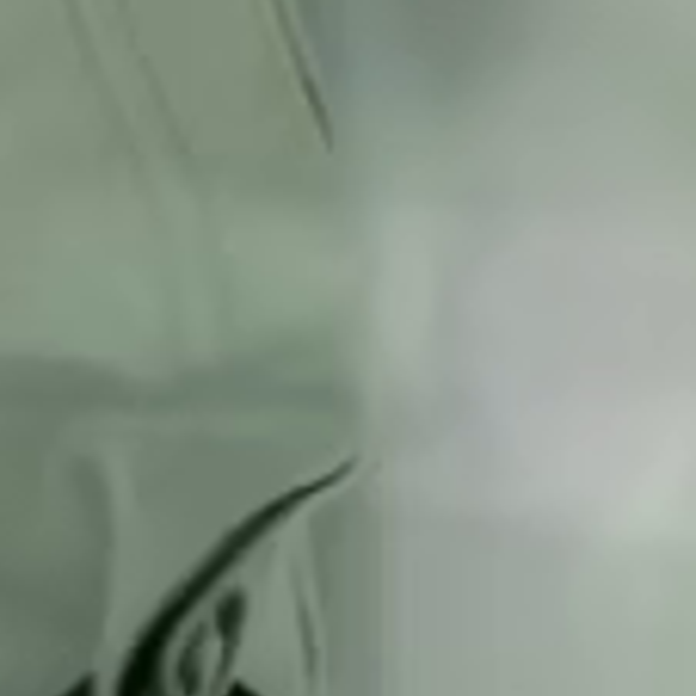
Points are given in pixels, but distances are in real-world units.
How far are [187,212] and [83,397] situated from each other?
3.5 cm

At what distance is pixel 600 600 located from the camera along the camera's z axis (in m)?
0.20

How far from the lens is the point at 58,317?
19.9 cm

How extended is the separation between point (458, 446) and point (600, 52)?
5.6cm

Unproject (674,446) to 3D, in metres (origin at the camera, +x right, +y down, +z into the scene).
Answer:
(0.041, 0.013, 0.187)

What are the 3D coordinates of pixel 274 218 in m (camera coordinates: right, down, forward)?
(-0.010, -0.017, 0.184)

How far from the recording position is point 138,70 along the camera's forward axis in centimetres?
17.8

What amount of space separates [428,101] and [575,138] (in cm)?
1.8

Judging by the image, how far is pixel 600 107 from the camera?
16.8 centimetres

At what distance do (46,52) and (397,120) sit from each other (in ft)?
0.15

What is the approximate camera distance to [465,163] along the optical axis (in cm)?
17.5

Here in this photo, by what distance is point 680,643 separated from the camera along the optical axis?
20.2 cm

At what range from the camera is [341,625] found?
0.701ft

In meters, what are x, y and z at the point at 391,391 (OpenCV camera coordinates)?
(0.006, 0.006, 0.193)

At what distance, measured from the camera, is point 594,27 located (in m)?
0.16

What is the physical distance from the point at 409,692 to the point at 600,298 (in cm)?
7.3

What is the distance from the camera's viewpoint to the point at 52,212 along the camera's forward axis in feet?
0.63
